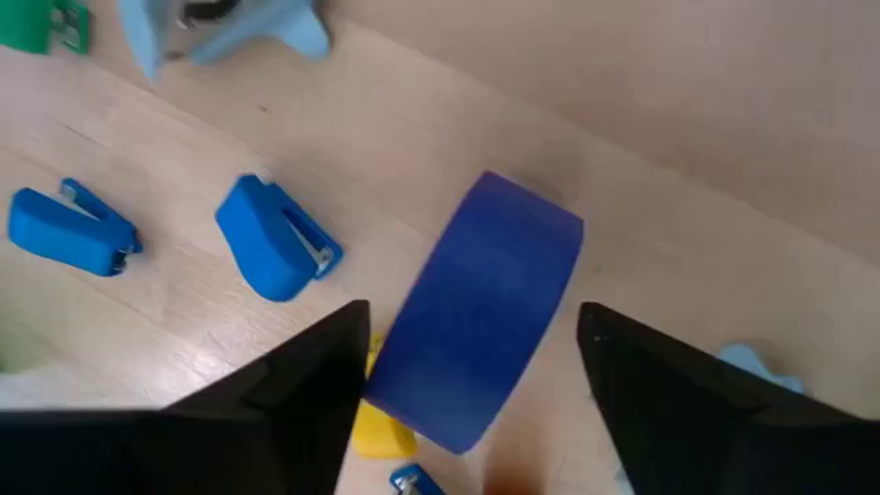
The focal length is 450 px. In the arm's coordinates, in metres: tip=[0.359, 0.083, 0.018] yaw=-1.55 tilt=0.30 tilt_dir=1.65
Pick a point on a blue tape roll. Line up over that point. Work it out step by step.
Blue tape roll: pixel (465, 334)
Spot straight below the gripper: (481, 324)
Error right in the picture: about 0.000 m
Error up in the picture: about 0.009 m (measured parallel to the ground, though from here the point appears below the landing spot)
Picture right, in the arm's axes = (cos(yaw), sin(yaw)) = (cos(-1.55), sin(-1.55)) = (0.021, -1.000)
Picture up, in the arm's axes = (-sin(yaw), cos(yaw)) = (1.000, 0.021)
Move = error right * picture right + error up * picture up = 0.000 * (0.021, -1.000) + 0.009 * (1.000, 0.021) = (0.009, 0.000) m
Target = tip + move = (0.359, 0.083) + (0.009, 0.000) = (0.368, 0.083) m
Distance to move = sqrt(0.009^2 + 0.000^2) = 0.009 m
Lined up already (within 0.02 m)? 0.009 < 0.02, so yes
